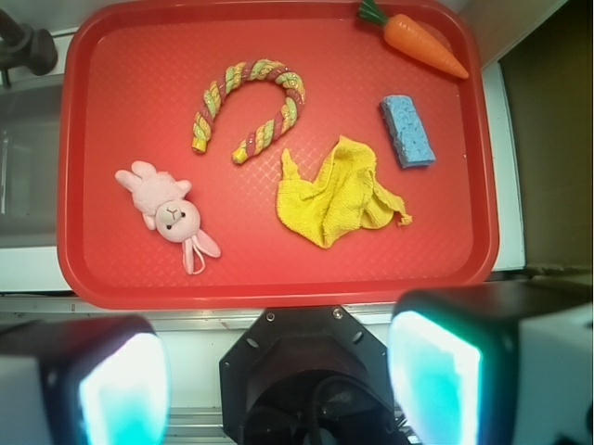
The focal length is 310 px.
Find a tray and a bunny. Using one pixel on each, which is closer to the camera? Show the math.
Tray: at (83, 139), depth ≈ 28.4 cm
Bunny: at (167, 212), depth ≈ 24.9 cm
Comparison: 24.9 < 28.4
Closer: bunny
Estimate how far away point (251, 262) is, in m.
0.280
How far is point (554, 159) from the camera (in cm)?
25.7
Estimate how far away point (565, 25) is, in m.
0.217
